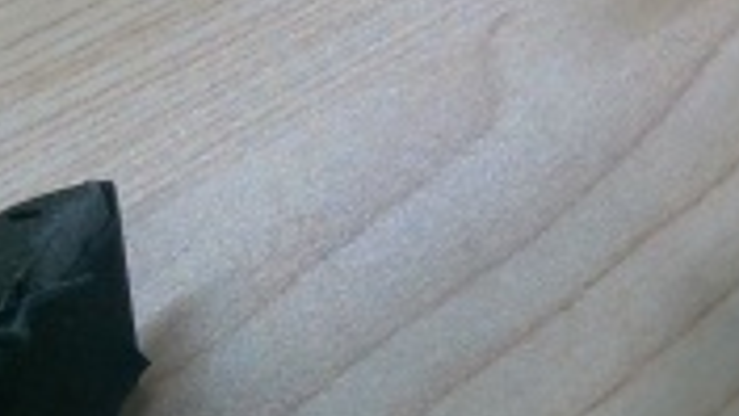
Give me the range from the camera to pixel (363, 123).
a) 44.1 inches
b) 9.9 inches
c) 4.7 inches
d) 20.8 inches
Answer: c
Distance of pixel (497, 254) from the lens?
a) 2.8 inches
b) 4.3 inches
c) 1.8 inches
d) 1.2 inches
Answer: b
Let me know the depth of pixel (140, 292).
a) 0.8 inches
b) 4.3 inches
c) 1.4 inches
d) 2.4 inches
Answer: b
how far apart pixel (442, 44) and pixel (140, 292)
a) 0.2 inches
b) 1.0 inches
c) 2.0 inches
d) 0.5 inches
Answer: c
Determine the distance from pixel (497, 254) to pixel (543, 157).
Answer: 0.6 inches
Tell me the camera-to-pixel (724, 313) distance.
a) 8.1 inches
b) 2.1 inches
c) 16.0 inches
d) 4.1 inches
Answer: d
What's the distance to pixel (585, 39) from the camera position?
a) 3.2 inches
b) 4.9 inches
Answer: b
